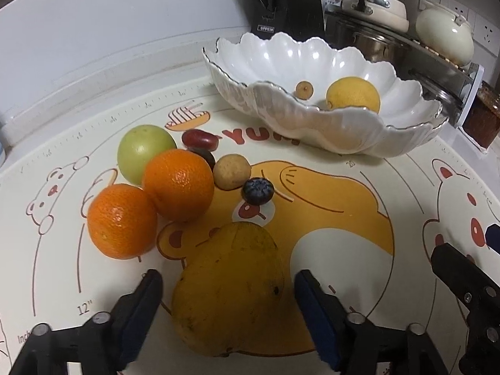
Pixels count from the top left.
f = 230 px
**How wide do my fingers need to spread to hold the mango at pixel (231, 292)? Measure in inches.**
1.8 in

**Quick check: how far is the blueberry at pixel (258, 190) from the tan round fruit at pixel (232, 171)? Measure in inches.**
0.9 in

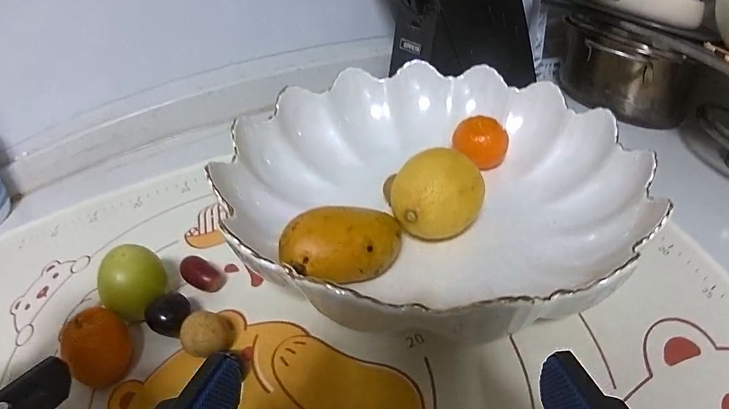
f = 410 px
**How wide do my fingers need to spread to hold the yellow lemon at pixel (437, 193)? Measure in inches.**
2.3 in

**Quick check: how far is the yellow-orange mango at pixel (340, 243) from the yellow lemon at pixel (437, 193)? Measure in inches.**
2.5 in

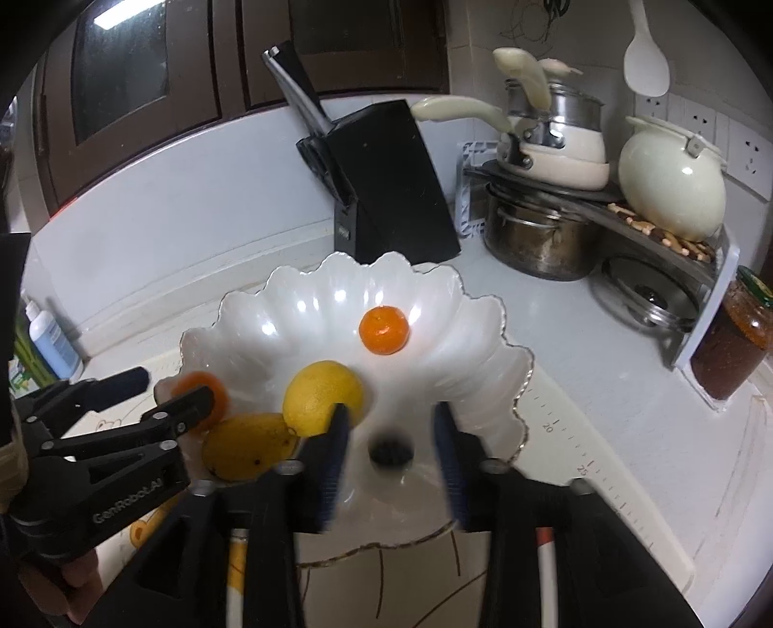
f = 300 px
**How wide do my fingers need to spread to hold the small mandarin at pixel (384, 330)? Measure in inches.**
1.8 in

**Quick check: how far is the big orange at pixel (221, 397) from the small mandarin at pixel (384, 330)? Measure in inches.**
5.9 in

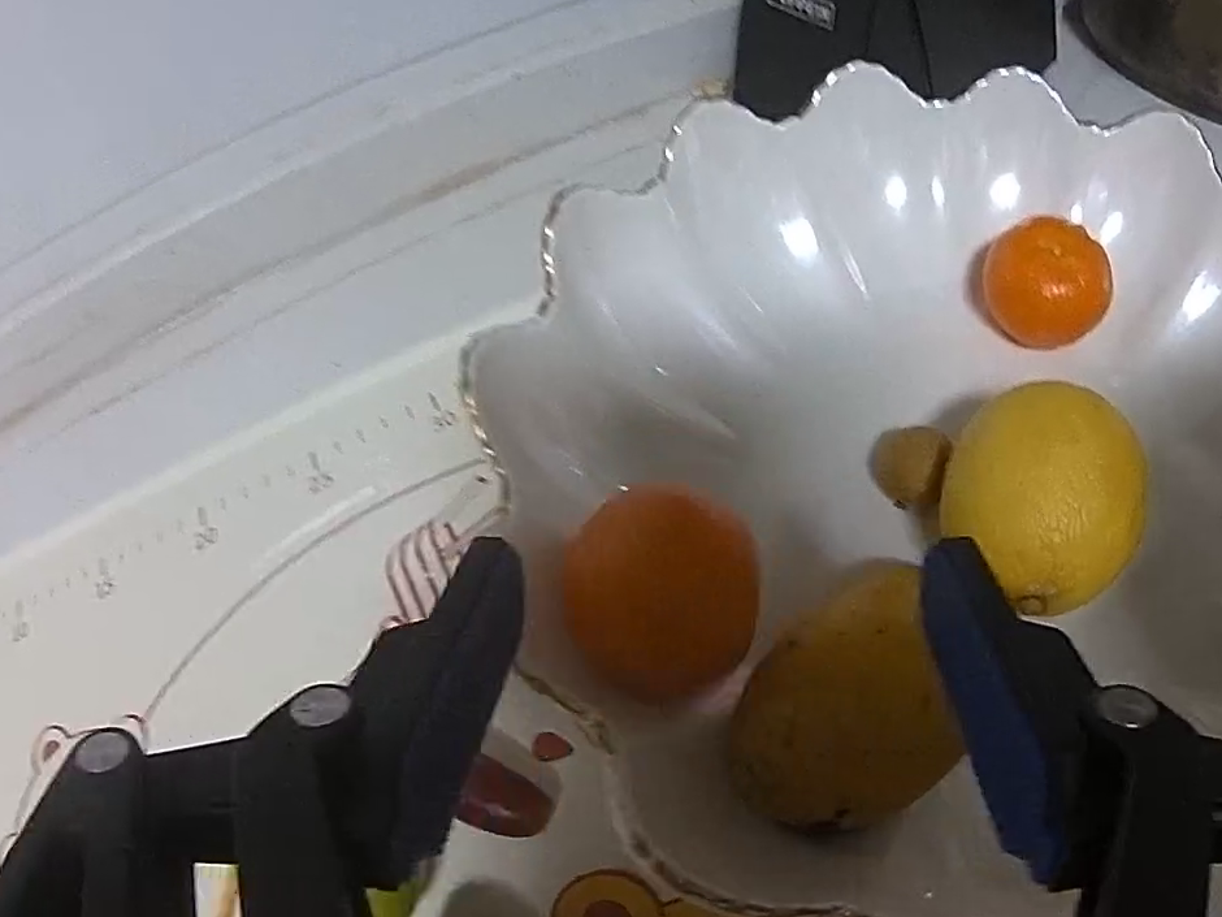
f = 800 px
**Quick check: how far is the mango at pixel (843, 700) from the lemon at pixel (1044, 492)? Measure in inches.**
2.6 in

